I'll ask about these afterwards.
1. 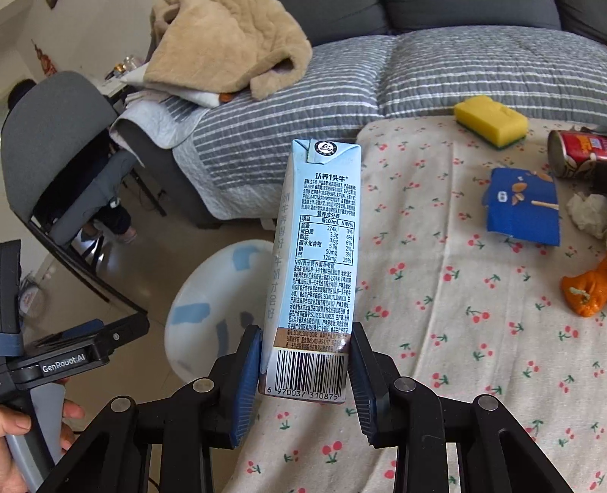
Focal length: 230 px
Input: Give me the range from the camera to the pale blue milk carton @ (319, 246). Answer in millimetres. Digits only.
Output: 115
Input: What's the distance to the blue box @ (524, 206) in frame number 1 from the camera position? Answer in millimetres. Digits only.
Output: 180
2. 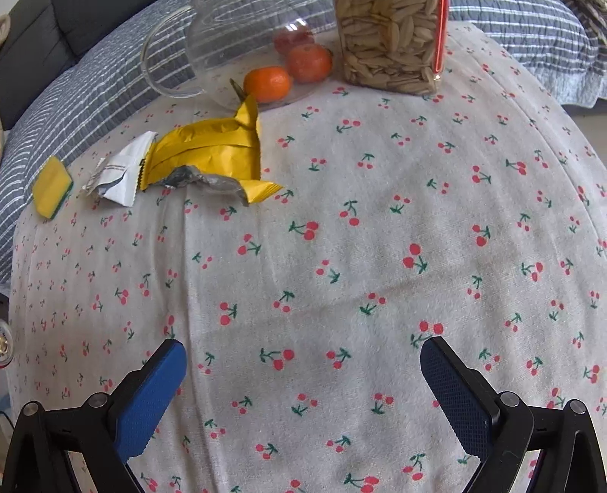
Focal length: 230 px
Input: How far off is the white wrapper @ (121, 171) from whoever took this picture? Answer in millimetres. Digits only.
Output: 208
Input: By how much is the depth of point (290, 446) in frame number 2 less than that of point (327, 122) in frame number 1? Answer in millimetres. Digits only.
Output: 305
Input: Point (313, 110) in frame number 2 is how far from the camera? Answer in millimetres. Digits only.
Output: 198
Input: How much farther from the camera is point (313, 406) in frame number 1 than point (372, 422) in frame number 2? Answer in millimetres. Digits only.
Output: 61
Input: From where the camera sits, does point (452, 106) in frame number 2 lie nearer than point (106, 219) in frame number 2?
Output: Yes
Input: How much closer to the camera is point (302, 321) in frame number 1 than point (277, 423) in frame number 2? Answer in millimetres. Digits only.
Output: 22
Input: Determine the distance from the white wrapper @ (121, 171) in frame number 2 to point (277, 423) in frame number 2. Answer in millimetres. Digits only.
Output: 240
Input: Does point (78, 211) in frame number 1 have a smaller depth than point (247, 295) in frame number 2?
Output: No
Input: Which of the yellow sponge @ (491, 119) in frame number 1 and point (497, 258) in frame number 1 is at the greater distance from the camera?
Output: yellow sponge @ (491, 119) in frame number 1
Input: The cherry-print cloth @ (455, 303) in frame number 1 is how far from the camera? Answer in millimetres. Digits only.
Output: 182
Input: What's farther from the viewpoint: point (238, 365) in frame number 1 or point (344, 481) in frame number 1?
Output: point (344, 481) in frame number 1
